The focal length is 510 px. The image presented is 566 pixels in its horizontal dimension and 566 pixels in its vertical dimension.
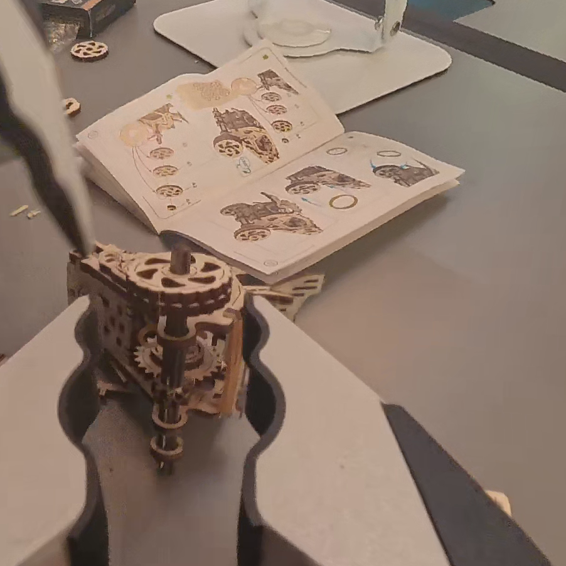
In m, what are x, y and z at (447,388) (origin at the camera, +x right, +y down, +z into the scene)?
(0.067, 0.049, 0.238)

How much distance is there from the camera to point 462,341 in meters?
0.26

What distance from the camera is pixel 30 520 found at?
0.199 ft

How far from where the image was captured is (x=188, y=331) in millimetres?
148

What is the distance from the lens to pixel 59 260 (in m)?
0.26

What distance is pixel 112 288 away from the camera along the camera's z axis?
174 millimetres

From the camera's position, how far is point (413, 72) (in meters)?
0.45

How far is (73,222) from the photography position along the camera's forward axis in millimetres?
159

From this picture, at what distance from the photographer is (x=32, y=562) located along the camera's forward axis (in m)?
0.06

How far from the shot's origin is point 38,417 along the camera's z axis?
0.08 m
